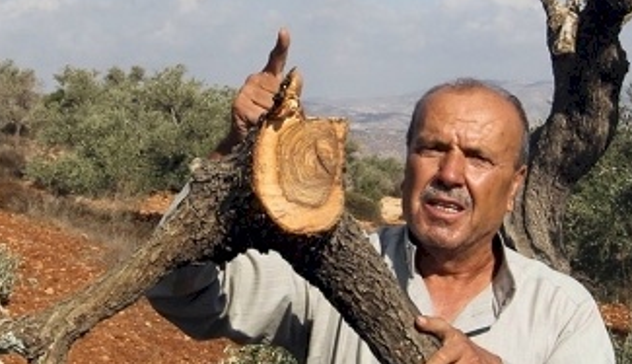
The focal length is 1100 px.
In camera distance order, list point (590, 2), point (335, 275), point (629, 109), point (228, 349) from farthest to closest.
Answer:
point (629, 109)
point (228, 349)
point (590, 2)
point (335, 275)

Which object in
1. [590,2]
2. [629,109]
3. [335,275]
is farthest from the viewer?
[629,109]

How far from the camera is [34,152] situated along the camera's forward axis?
26715 millimetres

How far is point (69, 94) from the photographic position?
3018cm

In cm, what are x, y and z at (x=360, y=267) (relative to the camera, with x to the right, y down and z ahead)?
(9, 17, 216)

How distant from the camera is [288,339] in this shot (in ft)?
8.45

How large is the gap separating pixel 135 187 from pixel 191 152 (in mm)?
1270

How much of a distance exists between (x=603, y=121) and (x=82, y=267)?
9.00 metres

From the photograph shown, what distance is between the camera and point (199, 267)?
2.34 meters

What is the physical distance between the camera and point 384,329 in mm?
2146

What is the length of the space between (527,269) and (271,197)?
666 mm

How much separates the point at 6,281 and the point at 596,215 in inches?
251

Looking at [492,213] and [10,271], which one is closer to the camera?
[492,213]

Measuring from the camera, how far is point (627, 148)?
39.0ft

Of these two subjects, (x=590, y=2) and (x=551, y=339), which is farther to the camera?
(x=590, y=2)

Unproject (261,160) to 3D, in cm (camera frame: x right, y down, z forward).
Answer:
(-10, -4, 206)

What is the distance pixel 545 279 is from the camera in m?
2.38

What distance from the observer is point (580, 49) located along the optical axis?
25.1ft

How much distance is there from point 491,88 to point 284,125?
24.5 inches

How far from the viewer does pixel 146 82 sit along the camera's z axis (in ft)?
83.2

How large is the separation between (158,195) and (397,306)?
879 inches

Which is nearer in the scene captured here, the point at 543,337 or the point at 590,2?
the point at 543,337

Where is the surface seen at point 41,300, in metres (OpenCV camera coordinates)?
(-3.16, 1.37, 12.86)
